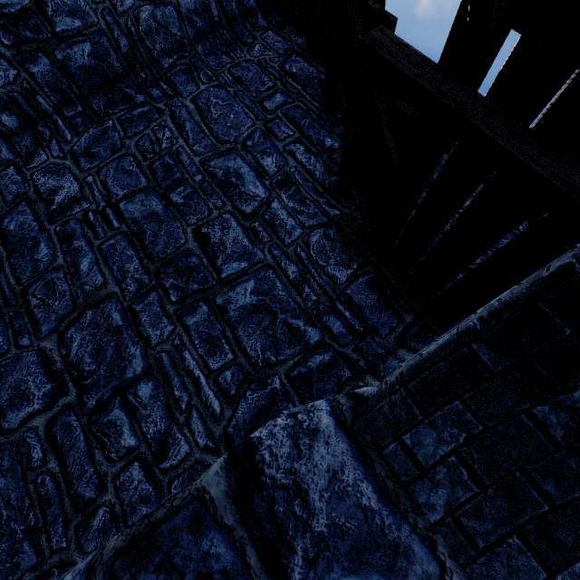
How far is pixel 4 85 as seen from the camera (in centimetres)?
408

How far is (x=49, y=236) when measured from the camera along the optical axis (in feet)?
12.7

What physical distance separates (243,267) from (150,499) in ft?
8.18

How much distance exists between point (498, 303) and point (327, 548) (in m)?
1.29

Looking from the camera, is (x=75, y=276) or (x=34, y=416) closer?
(x=34, y=416)

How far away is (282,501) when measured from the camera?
1.30 meters

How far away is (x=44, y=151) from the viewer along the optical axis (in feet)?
14.5

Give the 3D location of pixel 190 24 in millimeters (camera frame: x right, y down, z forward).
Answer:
(-1620, -4328, 4734)

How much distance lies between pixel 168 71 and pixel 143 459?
567 centimetres

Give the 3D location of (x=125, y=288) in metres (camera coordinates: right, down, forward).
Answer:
(-2.00, -0.02, 3.53)

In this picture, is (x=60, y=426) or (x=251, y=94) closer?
(x=60, y=426)

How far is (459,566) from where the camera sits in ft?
3.87

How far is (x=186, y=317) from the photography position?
3346 millimetres

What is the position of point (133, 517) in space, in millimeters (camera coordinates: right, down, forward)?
(-1451, 2107, 2691)

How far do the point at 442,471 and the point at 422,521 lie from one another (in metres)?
0.22

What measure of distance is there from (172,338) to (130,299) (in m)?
0.76

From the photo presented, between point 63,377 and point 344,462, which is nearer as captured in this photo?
point 344,462

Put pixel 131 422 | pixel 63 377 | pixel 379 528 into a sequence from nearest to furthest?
pixel 379 528
pixel 131 422
pixel 63 377

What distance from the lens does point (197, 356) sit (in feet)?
10.4

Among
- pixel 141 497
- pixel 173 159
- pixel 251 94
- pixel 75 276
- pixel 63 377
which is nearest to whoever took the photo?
pixel 141 497

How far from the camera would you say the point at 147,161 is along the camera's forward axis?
4.20m

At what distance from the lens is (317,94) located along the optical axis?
14.4ft

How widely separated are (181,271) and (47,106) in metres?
3.65
